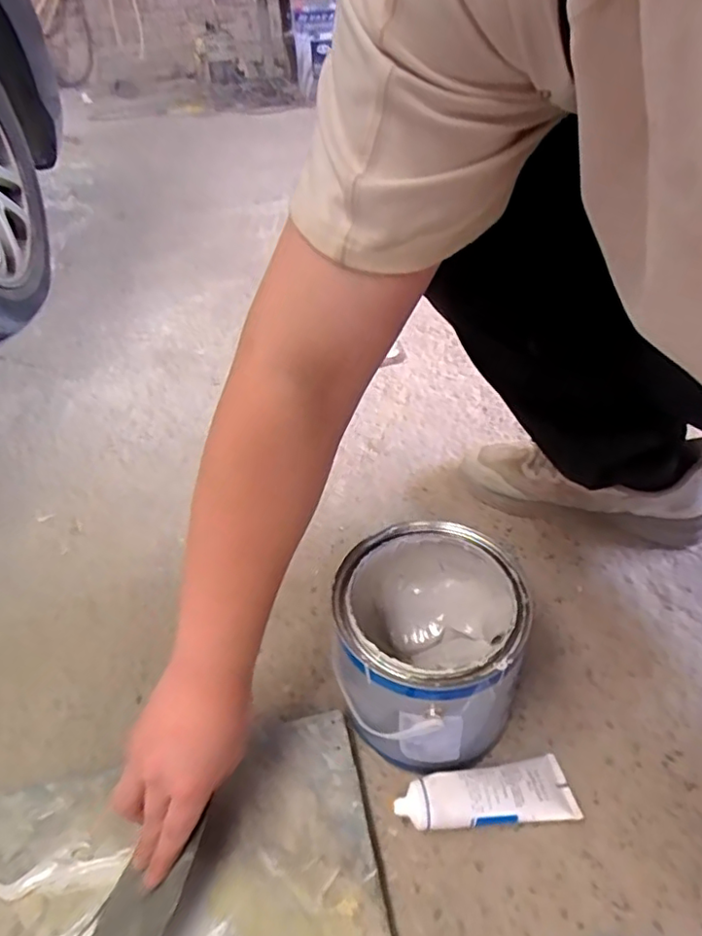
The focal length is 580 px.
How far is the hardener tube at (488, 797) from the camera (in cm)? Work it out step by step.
Opposite edges: (393, 803), (571, 790)
Physical size ≈ 14.6 cm
Size in the image = √((571 − 393)² + (803 − 790)²) = 178 px
Depth = focal length × physical size ÷ size in the image = 580 × 14.6 ÷ 178 = 47.6 cm
